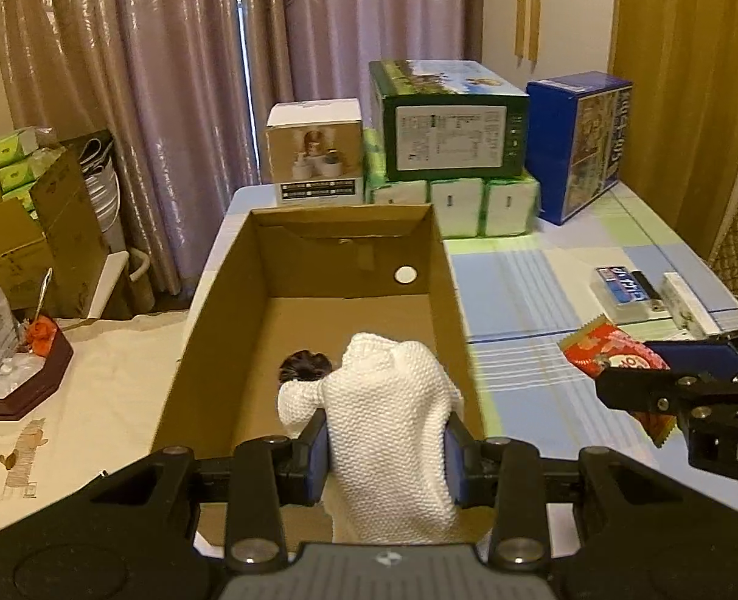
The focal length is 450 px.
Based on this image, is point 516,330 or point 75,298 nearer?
point 516,330

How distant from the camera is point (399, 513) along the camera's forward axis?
0.12 m

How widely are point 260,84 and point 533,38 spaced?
35.69 inches

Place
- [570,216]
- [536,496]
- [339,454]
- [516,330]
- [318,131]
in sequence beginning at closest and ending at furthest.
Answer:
[536,496] < [339,454] < [516,330] < [318,131] < [570,216]

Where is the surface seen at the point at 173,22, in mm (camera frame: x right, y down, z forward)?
(-692, -968, 1262)

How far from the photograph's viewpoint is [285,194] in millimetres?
658

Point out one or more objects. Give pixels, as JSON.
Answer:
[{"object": "box", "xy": [449, 314]}]

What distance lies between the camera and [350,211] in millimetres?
505

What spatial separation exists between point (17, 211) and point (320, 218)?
882 millimetres

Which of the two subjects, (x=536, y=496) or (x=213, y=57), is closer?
(x=536, y=496)

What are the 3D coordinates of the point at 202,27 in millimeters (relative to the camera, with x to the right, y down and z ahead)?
(-576, -929, 1272)

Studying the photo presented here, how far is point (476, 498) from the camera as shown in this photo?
98mm

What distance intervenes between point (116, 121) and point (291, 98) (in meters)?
0.66

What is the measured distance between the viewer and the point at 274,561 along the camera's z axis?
0.06 meters

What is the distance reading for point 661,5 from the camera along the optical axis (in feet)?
2.10

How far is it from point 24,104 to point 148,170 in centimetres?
66.9

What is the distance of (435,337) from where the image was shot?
0.51 metres

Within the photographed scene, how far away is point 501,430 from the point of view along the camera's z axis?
0.41 meters
